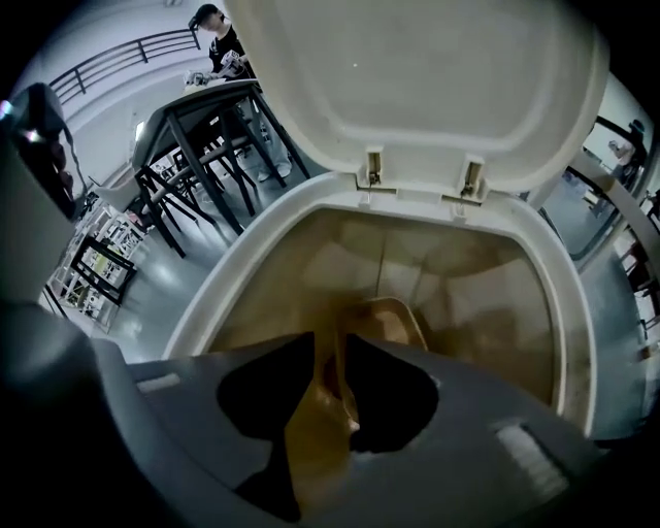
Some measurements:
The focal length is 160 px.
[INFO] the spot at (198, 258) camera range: 87.0 centimetres
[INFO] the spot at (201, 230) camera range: 109.5 centimetres
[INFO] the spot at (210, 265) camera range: 78.8 centimetres
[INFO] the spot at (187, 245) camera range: 101.9 centimetres
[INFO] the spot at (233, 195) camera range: 129.4 centimetres
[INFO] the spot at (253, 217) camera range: 95.2 centimetres
